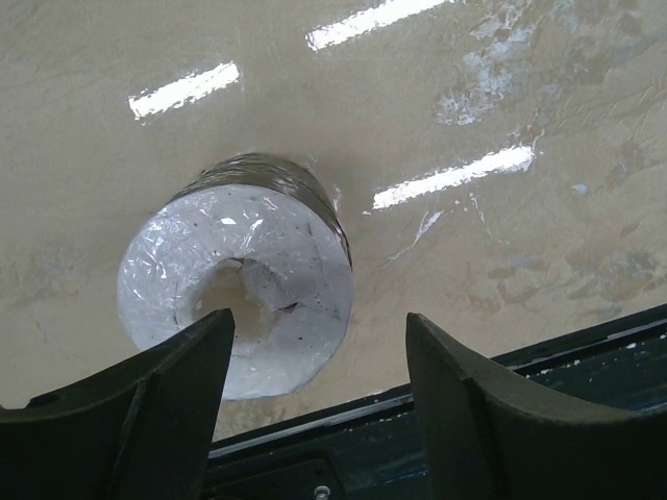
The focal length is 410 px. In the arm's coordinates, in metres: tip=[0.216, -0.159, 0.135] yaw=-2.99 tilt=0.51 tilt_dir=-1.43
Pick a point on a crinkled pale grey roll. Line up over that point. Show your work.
Crinkled pale grey roll: pixel (255, 224)
Where the gripper would land: (319, 296)
Offset right in the picture ≈ -0.024 m
Offset up in the picture ≈ 0.031 m
Picture right, in the arm's axes = (cos(yaw), sin(yaw)) = (cos(-2.99), sin(-2.99)) = (-0.989, -0.151)
Picture up, in the arm's axes = (-sin(yaw), cos(yaw)) = (0.151, -0.989)
Move = offset right · picture right + offset up · picture up = -0.024 · (-0.989, -0.151) + 0.031 · (0.151, -0.989) = (0.028, -0.027) m
Target = tip + move = (0.216, -0.159) + (0.028, -0.027) = (0.244, -0.186) m
Length of the move = √(0.028² + (-0.027)²) = 0.039 m
Lined up before moving (within 0.02 m)? 0.039 ≥ 0.02, so no
